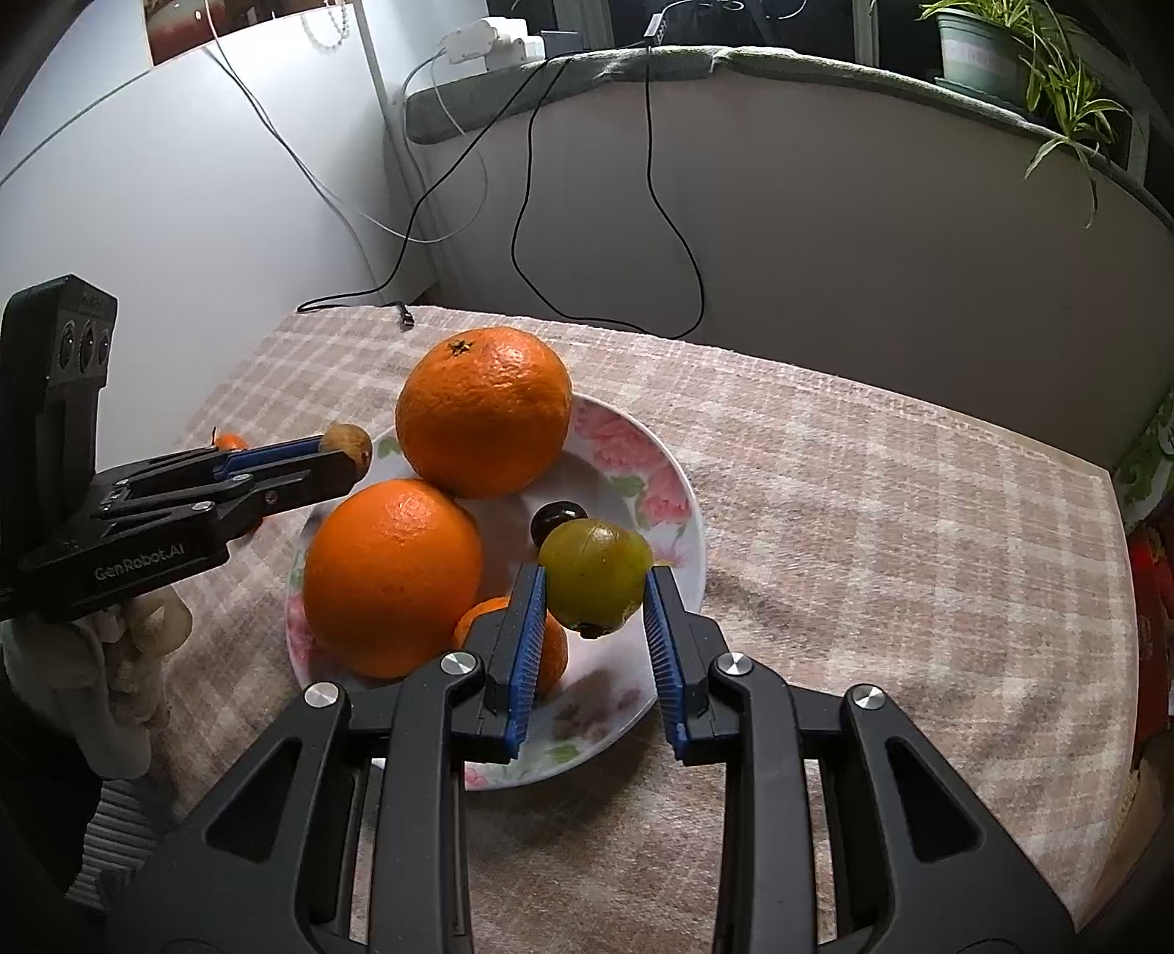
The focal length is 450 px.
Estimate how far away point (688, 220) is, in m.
0.457
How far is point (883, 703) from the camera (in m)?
0.061
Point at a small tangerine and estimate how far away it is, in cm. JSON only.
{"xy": [554, 656], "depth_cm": 13.6}
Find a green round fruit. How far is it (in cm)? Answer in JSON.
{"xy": [595, 573], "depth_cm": 11.7}
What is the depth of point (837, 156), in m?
0.323
